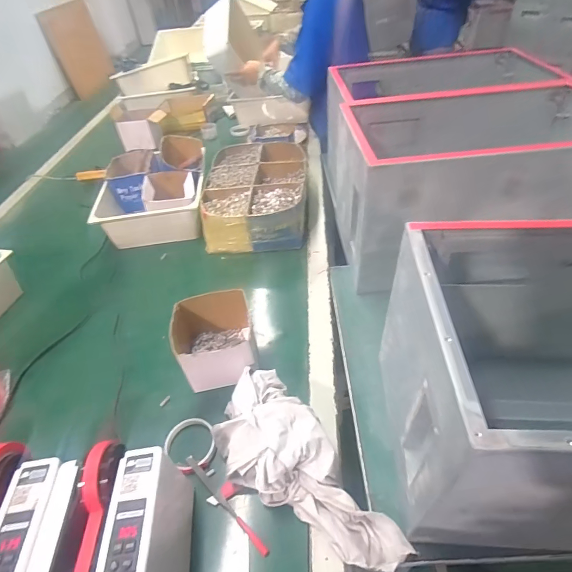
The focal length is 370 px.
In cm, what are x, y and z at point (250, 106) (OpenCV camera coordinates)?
(-15.0, -76.8, 158.5)

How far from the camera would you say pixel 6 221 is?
3.975 feet

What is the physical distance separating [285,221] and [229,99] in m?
0.938

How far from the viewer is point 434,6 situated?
2233 millimetres

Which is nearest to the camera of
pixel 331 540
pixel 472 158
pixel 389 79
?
pixel 331 540

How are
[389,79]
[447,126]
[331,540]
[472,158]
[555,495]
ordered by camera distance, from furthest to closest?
[389,79], [447,126], [472,158], [331,540], [555,495]

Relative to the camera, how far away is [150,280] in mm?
929

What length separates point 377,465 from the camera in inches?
22.61

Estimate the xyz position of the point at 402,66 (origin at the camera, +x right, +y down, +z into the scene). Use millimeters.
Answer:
(360, -677, 1144)

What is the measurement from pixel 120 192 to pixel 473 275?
0.960 meters

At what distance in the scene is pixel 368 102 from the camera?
0.859 m

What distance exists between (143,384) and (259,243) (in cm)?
44.1

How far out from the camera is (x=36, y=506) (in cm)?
44.1

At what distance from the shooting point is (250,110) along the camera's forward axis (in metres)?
1.594

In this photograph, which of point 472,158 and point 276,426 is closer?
point 276,426

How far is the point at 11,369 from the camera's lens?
76.8 cm

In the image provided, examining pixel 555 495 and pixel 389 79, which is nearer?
pixel 555 495

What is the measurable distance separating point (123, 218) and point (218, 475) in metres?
0.701

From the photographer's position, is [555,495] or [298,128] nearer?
[555,495]

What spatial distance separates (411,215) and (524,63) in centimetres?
73.0

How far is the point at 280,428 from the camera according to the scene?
0.541 m

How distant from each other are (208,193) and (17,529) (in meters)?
0.790

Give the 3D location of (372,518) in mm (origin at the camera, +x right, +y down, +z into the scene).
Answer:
(122, 326, 521)
